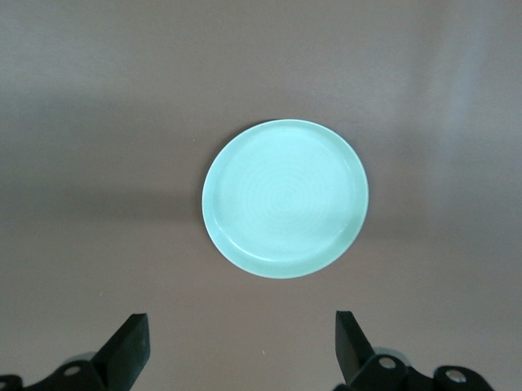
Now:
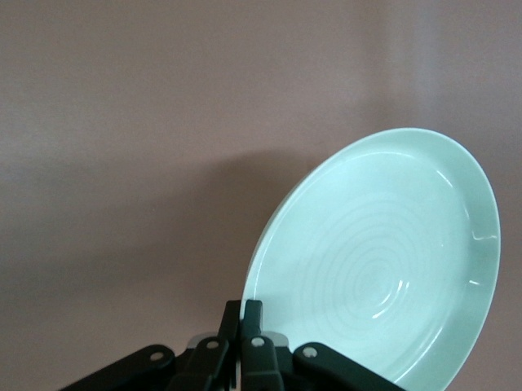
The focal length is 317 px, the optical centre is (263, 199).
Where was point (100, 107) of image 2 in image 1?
[175, 35]
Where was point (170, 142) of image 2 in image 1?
[224, 83]
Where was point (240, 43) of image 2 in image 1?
[309, 13]
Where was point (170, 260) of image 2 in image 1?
[196, 185]
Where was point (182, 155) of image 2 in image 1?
[231, 97]
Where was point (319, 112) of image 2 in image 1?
[358, 94]
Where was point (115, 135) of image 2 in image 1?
[180, 63]
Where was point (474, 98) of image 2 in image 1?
[497, 120]
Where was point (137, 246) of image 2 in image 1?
[171, 165]
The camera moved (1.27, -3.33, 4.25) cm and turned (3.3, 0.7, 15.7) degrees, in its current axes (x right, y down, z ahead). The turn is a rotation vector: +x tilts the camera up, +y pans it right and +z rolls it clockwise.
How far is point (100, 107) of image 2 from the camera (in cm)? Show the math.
Match in image 1: (175, 35)
Lens distortion: small
With the camera's turn undone = (175, 35) rotated by (-3.3, -0.7, -15.7) degrees = (135, 86)
Shift in x = 135 - 100 = 35 px
Pixels from centre = 135 - 263 = -128 px
Depth = (focal length * move right - pixels from centre * move ahead) / shift = (317 * 1.27 - (-128) * 4.25) / 35 = (402.59 - (-544)) / 35 = 946.59 / 35 = 27.0 cm
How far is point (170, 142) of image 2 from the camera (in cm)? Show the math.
Match in image 1: (224, 83)
Lens distortion: small
With the camera's turn undone = (224, 83) rotated by (-3.3, -0.7, -15.7) degrees = (194, 118)
Shift in x = 194 - 170 = 24 px
Pixels from centre = 194 - 263 = -69 px
Depth = (focal length * move right - pixels from centre * move ahead) / shift = (317 * 1.27 - (-69) * 4.25) / 24 = (402.59 - (-293.25)) / 24 = 695.84 / 24 = 29.0 cm
